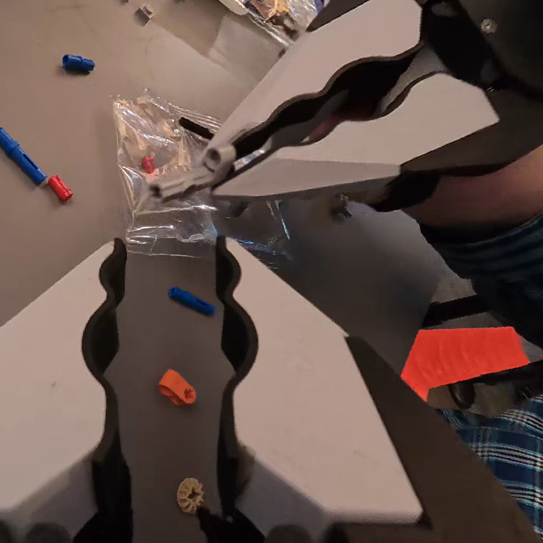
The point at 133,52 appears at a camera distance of 23.1cm.
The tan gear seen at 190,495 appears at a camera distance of 17.2cm.
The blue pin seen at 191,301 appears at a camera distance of 20.0cm.
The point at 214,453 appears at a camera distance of 18.9cm.
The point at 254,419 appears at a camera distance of 7.6cm.
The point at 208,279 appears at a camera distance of 22.0cm.
